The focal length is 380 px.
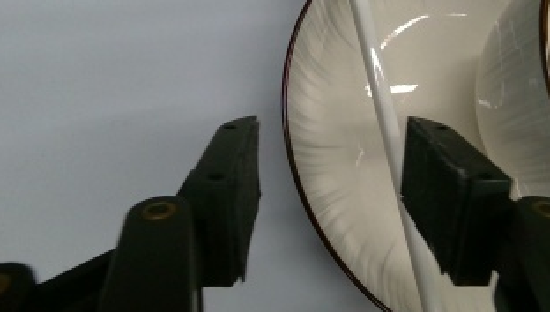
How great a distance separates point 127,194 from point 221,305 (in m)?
0.055

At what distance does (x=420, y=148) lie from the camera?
92 millimetres

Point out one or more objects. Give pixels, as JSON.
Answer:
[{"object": "chopstick", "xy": [383, 113]}]

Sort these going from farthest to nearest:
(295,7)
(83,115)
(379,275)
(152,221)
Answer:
(295,7) → (83,115) → (379,275) → (152,221)

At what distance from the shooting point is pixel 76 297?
67 mm

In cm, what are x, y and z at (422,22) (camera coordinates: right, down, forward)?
(7.0, -6.3, 17.4)

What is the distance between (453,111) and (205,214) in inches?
5.32

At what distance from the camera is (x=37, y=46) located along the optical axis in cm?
16.0

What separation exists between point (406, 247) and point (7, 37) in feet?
0.591

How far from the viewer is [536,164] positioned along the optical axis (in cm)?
10.8

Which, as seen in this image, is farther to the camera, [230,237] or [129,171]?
[129,171]

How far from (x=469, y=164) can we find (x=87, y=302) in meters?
0.076

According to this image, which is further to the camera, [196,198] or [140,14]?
[140,14]

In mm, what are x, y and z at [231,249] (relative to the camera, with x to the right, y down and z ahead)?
(-9, 19, 79)

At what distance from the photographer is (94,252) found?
5.74 inches

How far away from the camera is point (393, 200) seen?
0.156m

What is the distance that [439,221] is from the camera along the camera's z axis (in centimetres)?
8.2

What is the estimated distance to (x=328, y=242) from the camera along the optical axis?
0.124 metres
